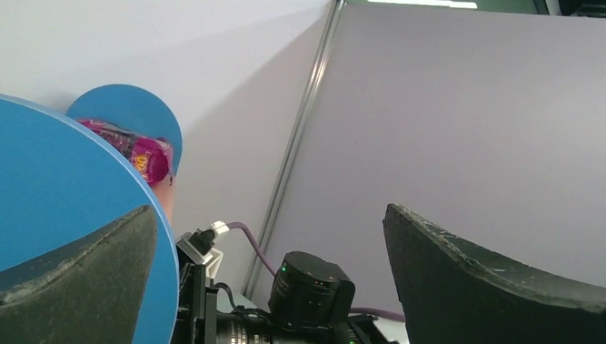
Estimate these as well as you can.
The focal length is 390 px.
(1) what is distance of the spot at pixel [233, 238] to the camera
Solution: Roughly 1135 millimeters.
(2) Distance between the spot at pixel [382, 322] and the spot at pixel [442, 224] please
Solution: About 556 millimeters, straight-line.
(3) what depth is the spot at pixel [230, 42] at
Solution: It's 915 millimeters away.
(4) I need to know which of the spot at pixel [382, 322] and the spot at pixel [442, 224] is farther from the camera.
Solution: That's the spot at pixel [442, 224].
